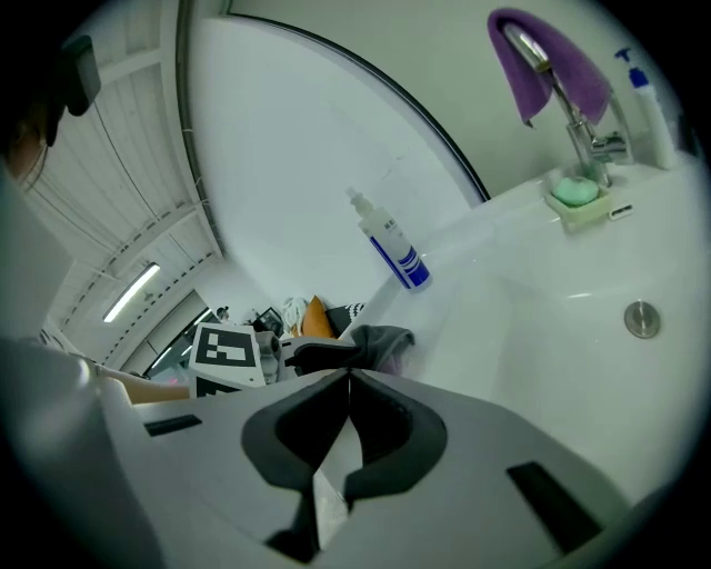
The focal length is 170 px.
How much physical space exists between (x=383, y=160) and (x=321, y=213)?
347 mm

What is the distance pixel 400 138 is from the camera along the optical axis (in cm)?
30.5

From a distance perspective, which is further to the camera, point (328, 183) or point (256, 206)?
point (256, 206)

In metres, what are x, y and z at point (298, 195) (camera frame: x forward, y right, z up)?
(0.650, -0.231, 0.398)

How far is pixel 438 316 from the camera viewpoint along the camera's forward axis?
0.776ft

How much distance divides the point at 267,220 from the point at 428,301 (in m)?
1.087

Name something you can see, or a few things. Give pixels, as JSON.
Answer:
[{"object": "cloth", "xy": [386, 337]}, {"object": "green soap dish", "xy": [578, 196]}]

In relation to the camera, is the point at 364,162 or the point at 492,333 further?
the point at 364,162

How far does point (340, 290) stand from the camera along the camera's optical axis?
976mm

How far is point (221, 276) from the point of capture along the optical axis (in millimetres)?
3015

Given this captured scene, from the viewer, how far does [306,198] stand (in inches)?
25.09

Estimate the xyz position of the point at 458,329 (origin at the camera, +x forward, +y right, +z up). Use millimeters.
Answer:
(191, 135, -53)

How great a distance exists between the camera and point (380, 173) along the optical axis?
1.302 ft

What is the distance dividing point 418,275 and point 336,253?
0.513 m

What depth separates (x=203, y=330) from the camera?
0.426 ft

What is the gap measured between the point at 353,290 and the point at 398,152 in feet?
2.143

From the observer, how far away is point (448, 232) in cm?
37.7

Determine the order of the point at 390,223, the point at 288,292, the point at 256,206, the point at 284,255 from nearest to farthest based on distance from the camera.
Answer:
the point at 390,223, the point at 256,206, the point at 284,255, the point at 288,292
